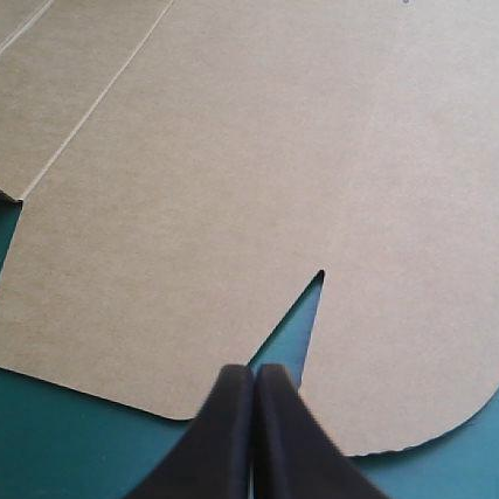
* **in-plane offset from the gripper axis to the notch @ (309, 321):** 1.1 in to the right, 2.2 in down
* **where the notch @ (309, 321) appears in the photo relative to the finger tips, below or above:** above
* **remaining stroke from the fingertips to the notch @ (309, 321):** 5.8 in
